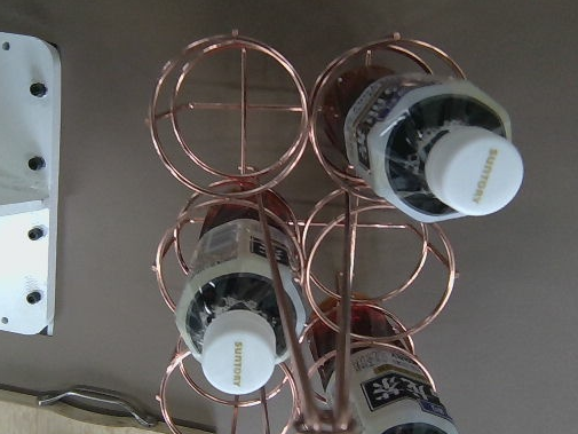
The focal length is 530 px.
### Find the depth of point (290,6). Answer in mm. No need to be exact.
Approx. 398 mm

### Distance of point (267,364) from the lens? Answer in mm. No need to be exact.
Approx. 226 mm

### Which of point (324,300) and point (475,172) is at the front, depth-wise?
Point (475,172)

